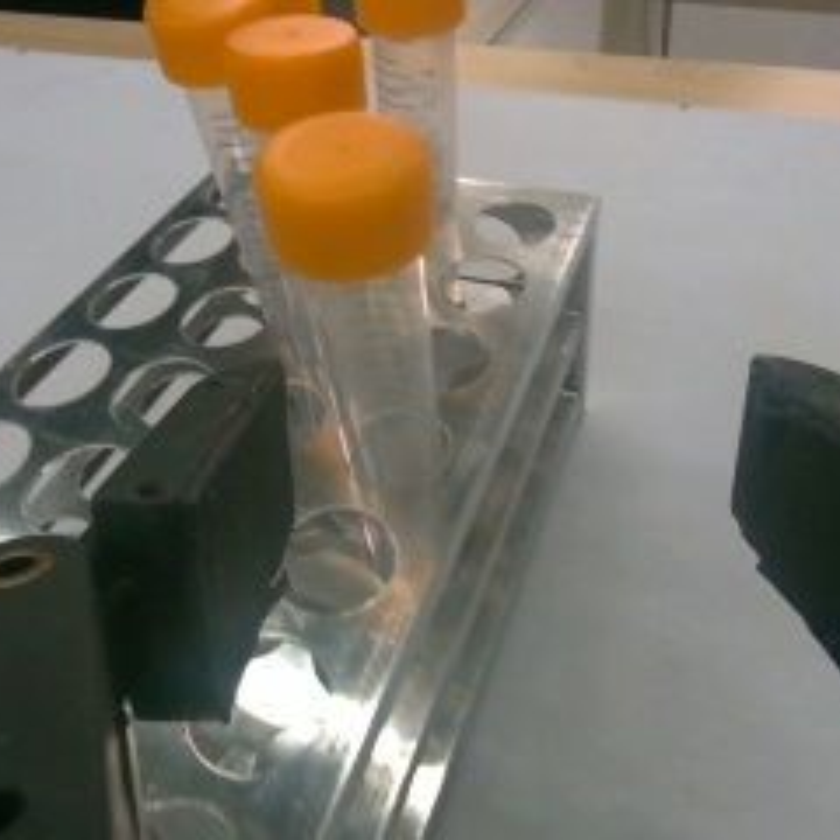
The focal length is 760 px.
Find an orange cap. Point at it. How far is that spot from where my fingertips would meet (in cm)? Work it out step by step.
Where the fingertips would meet: at (521, 464), depth ≈ 11.2 cm
Orange cap: at (344, 162), depth ≈ 8.6 cm
Ahead = object depth - fingertip depth = 8.6 - 11.2 = -2.6 cm
Right of the fingertips ≈ -2.2 cm
Down from the fingertips ≈ -3.6 cm
Distance = √(ahead² + right² + down²) = √((-2.6)² + (-2.2)² + (-3.6)²) = 5.0 cm
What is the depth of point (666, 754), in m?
0.16
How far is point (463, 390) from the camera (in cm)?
13.7
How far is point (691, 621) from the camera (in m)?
0.18
